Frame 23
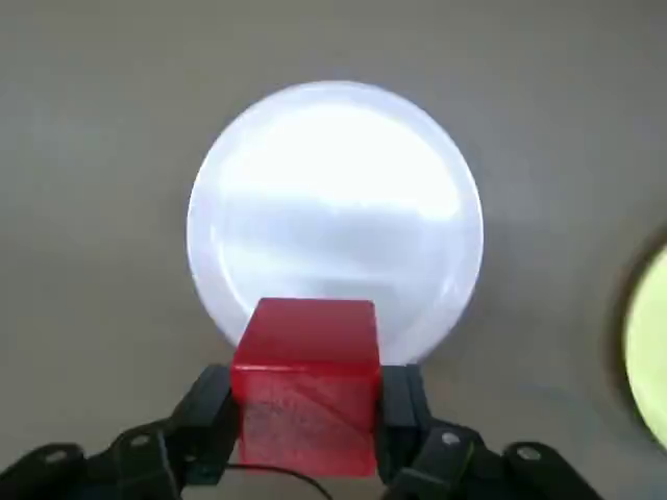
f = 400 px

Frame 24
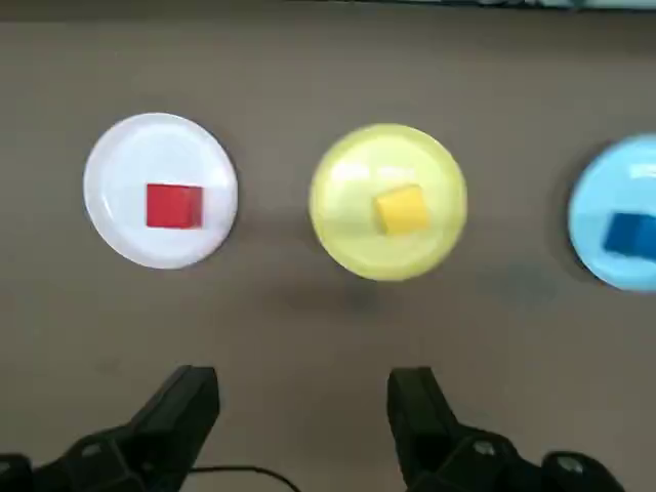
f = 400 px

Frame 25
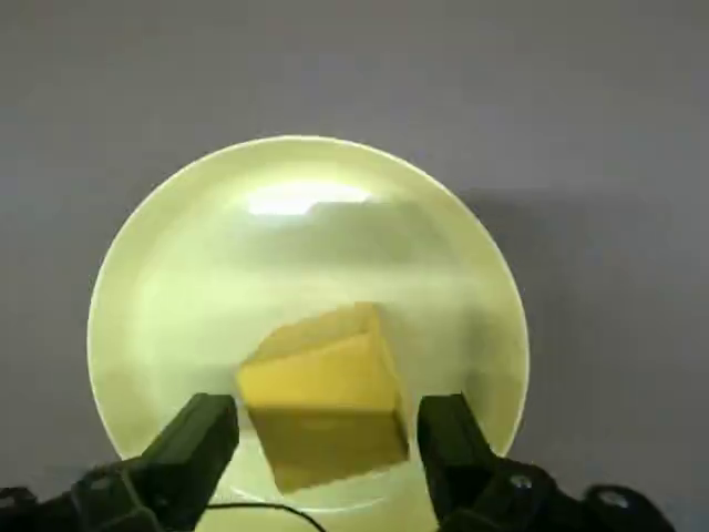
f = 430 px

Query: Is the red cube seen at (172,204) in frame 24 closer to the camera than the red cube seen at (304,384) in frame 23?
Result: no
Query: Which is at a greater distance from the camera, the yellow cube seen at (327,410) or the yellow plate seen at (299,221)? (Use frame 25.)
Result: the yellow plate
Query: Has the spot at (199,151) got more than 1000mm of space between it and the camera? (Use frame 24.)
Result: no
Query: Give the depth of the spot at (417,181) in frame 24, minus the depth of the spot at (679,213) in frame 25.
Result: 304mm
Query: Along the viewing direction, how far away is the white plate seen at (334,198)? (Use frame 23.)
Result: 255mm
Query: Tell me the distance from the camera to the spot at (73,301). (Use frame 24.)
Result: 512mm
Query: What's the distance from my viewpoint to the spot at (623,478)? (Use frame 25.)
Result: 193mm
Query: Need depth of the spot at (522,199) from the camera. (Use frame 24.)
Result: 490mm
